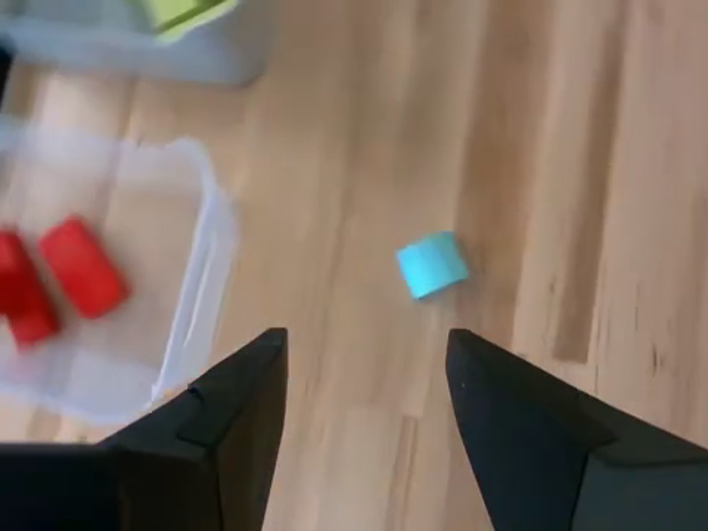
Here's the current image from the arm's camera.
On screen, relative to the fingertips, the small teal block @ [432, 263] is higher.
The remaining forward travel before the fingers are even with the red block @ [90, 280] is 175 mm.
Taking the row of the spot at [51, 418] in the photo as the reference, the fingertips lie above it.
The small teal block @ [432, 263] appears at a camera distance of 278 mm.
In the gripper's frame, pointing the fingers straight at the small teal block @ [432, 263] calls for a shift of 48 mm right and 36 mm down.
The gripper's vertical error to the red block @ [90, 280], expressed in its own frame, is 51 mm down.
